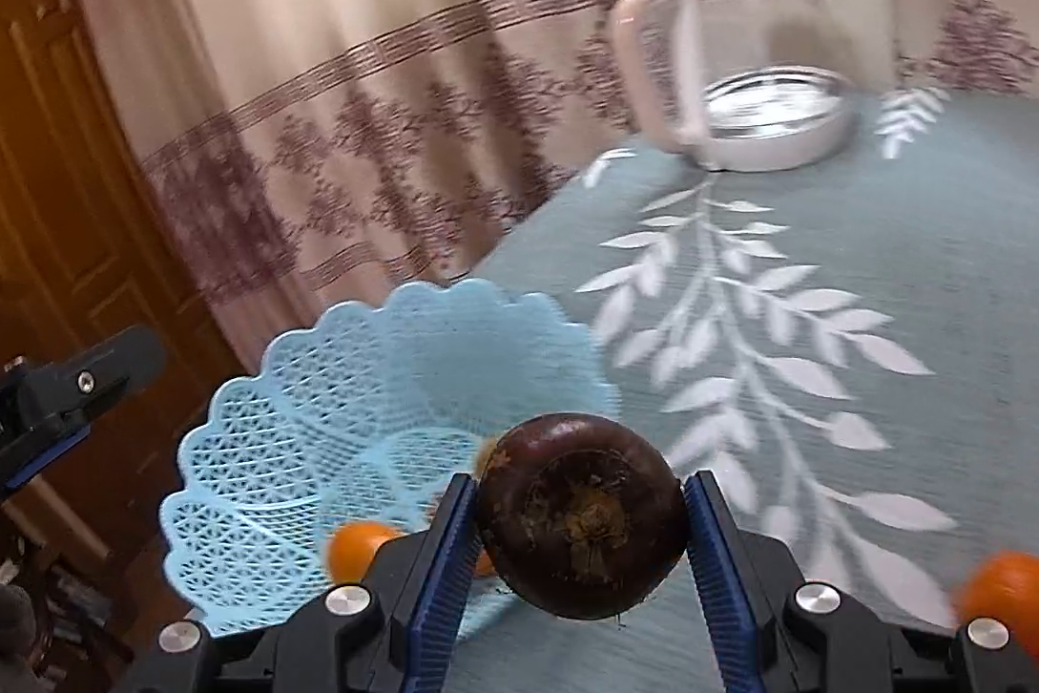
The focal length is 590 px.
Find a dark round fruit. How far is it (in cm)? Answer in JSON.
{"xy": [581, 515], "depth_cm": 10.7}
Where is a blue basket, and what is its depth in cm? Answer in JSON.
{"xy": [322, 463], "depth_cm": 29.4}
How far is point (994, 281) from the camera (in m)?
0.264
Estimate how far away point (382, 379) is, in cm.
31.9
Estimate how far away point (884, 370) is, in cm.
25.1
